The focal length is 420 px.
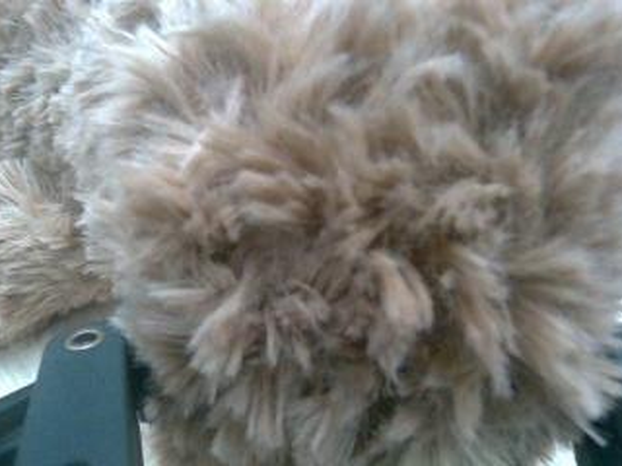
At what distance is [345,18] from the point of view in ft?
0.202

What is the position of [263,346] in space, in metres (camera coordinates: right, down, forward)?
(-0.007, 0.017, 0.064)

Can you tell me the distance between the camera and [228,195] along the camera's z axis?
63mm

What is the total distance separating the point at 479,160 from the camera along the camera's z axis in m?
0.061

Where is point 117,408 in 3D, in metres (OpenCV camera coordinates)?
(-0.029, 0.026, 0.061)

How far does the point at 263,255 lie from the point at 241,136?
1.8 cm

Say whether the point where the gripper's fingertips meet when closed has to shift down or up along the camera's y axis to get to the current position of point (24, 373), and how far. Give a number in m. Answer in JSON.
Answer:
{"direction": "down", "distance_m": 0.036}

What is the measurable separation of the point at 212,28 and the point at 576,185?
58 mm

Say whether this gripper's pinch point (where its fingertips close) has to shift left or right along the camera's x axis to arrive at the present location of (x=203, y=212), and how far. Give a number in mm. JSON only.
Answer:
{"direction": "left", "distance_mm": 22}

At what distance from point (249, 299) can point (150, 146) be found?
0.029m

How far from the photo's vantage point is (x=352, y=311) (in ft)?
0.206

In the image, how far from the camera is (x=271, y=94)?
2.50 inches

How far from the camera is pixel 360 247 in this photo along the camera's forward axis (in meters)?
0.062

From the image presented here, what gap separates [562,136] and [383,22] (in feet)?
0.099

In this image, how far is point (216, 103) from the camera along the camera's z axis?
0.065 metres

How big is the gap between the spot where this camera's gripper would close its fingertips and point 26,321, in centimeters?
10.4

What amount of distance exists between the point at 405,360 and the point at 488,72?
0.044 metres

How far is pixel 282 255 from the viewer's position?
2.49 inches

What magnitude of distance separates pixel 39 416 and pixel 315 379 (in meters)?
0.040

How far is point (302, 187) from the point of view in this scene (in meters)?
0.062

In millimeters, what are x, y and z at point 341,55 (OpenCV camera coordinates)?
(4, -26, 62)

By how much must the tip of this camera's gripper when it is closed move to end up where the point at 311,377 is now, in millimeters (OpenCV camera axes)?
(-5, 13, -48)
